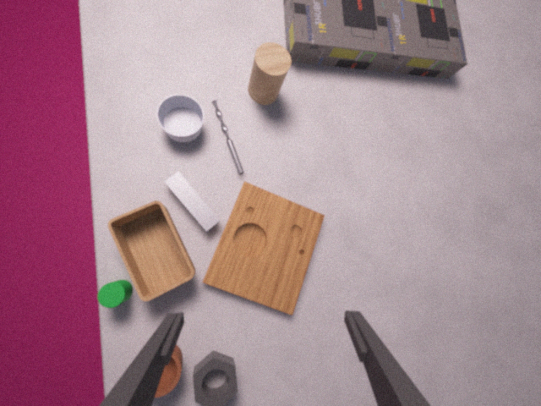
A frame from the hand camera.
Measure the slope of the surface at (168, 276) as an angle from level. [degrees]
0
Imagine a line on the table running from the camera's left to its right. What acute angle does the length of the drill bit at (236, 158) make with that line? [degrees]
69
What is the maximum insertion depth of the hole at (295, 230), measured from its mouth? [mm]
4
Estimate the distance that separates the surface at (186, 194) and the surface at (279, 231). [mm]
105
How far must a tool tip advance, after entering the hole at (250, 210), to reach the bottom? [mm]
4
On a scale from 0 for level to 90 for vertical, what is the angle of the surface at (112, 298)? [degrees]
0
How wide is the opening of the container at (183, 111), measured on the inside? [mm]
45
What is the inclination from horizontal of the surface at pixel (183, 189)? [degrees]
0
